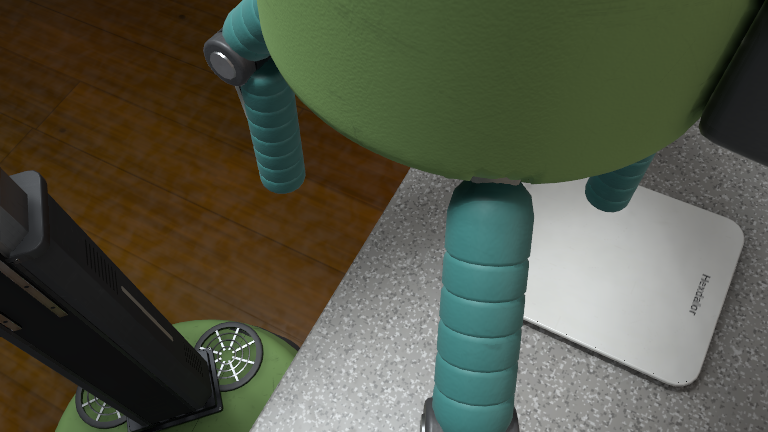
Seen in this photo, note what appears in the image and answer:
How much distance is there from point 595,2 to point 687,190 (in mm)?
653

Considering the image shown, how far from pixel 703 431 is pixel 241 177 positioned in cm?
144.4

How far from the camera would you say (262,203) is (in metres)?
1.792

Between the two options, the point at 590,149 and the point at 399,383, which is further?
the point at 399,383

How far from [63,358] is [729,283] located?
827 millimetres

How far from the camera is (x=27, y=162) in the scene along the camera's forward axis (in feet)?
6.311

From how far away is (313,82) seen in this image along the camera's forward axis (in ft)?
0.343

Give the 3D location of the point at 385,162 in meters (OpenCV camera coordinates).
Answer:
(0.004, -0.138, 1.822)

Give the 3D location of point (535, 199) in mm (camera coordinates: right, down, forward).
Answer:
(142, -15, 663)

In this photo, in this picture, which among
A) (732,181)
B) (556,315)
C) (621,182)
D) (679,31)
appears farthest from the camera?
(732,181)

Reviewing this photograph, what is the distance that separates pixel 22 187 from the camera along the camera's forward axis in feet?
2.574

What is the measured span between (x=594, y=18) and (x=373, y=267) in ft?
1.929

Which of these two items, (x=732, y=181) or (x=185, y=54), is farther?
(x=185, y=54)

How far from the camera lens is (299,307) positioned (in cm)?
164.0

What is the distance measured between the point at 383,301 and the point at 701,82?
1.827 ft

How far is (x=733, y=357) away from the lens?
0.591 meters

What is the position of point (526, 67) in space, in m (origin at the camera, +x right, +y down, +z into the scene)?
(0.017, -0.018, 0.085)

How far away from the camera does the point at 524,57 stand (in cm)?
8.4

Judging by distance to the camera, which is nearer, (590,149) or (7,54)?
(590,149)

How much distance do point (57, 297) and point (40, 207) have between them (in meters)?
0.122

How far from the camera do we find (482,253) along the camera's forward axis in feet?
0.356

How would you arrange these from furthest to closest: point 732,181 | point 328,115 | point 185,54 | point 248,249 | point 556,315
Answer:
point 185,54 → point 248,249 → point 732,181 → point 556,315 → point 328,115

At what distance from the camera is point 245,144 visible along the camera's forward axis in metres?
1.890
